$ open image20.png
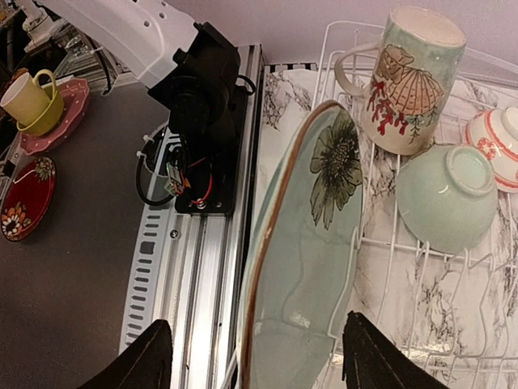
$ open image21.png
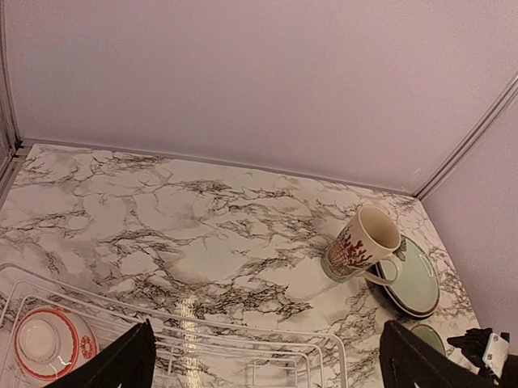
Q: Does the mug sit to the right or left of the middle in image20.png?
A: Right.
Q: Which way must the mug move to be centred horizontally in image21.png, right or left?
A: Left.
